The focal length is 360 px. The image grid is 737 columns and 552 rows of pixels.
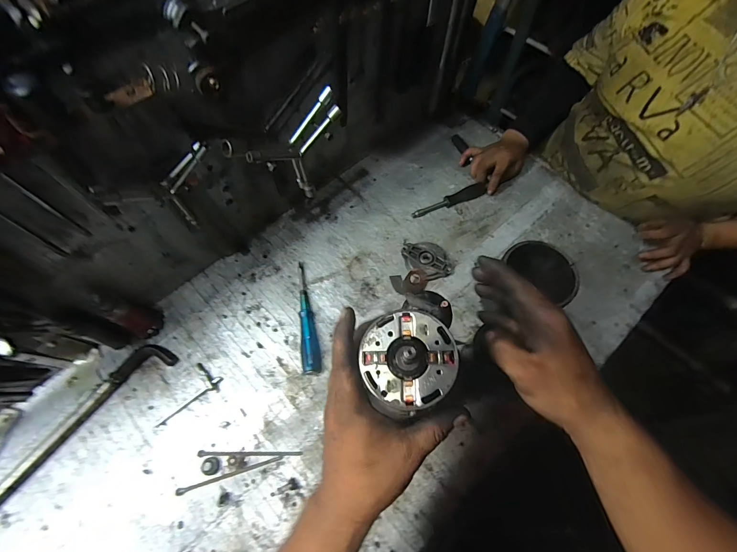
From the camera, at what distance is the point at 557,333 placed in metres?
0.30

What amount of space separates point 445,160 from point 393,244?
0.23m

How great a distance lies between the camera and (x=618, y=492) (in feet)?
0.95

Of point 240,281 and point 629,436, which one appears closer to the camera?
point 629,436

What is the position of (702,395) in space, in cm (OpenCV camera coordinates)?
(124.9, 44.8, 133.5)

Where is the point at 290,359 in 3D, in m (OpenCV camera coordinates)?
(-0.126, 0.135, 0.576)

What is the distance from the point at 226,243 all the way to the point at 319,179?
0.21 m

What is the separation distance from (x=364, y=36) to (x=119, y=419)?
0.67 metres

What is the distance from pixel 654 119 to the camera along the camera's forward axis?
1.730 feet

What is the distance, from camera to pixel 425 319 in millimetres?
282

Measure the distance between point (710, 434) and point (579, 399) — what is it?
1644 mm

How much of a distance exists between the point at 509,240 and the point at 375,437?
0.49 meters

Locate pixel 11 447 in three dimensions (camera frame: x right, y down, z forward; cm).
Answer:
(-52.4, 25.3, 52.4)

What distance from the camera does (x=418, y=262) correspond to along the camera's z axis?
627 millimetres

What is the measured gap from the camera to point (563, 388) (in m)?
0.28

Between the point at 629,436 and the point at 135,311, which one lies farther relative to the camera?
the point at 135,311

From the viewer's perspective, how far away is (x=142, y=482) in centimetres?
50.1

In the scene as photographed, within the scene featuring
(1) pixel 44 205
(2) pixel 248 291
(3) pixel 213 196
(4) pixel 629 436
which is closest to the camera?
(4) pixel 629 436

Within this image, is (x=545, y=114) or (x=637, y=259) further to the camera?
(x=545, y=114)

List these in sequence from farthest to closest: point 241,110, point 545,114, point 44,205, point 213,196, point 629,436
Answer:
1. point 545,114
2. point 213,196
3. point 241,110
4. point 44,205
5. point 629,436

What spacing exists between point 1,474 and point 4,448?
35mm

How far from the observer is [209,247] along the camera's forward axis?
2.011 ft

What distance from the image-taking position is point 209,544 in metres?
0.47
